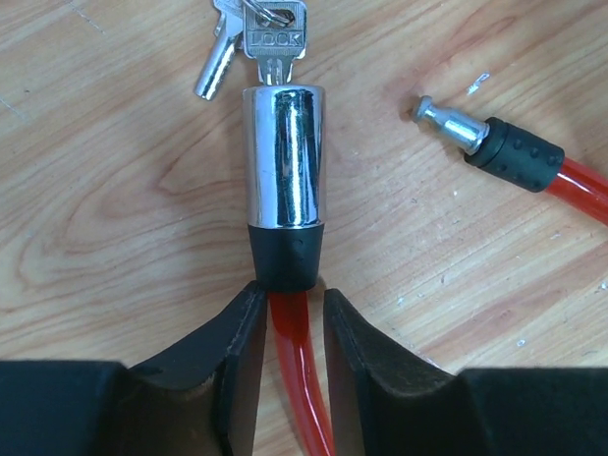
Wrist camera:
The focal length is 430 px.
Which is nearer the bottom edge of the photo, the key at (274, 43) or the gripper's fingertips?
the gripper's fingertips

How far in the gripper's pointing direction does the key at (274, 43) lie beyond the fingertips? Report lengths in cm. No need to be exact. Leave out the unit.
4

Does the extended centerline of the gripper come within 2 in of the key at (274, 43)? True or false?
false

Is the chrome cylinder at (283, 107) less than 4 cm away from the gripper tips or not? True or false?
false

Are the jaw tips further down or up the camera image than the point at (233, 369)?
up

